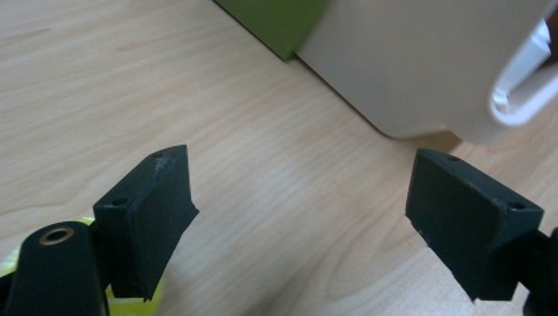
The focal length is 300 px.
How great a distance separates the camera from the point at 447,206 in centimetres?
8.4

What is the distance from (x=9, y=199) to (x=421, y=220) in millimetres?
196

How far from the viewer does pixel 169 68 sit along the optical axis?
0.722 ft

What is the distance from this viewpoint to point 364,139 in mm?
198

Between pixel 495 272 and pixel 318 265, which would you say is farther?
pixel 318 265

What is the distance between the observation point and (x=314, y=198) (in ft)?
0.56

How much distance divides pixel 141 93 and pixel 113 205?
0.523 ft

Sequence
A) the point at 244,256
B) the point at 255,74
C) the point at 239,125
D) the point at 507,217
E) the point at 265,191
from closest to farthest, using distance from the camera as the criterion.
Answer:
the point at 507,217
the point at 244,256
the point at 265,191
the point at 239,125
the point at 255,74

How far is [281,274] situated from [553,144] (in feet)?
0.68

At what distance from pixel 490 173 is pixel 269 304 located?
157 mm

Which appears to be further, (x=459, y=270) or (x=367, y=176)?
(x=367, y=176)

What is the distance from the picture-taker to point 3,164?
166mm

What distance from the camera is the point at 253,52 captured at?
23.8 cm

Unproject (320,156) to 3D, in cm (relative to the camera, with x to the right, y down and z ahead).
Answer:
(2.5, -0.1, 18.7)

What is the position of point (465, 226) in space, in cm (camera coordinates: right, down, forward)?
(4.7, 1.7, 7.7)

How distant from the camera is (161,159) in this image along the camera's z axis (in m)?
0.09

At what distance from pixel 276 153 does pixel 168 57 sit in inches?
4.66

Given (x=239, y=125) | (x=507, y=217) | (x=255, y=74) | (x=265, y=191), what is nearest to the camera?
(x=507, y=217)

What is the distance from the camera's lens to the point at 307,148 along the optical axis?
0.19m

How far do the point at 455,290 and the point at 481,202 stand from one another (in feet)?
0.34

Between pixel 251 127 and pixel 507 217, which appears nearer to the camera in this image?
pixel 507 217

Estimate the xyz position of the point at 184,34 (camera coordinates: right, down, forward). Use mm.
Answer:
(-77, -102, 244)

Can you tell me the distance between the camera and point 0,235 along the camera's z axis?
0.474ft
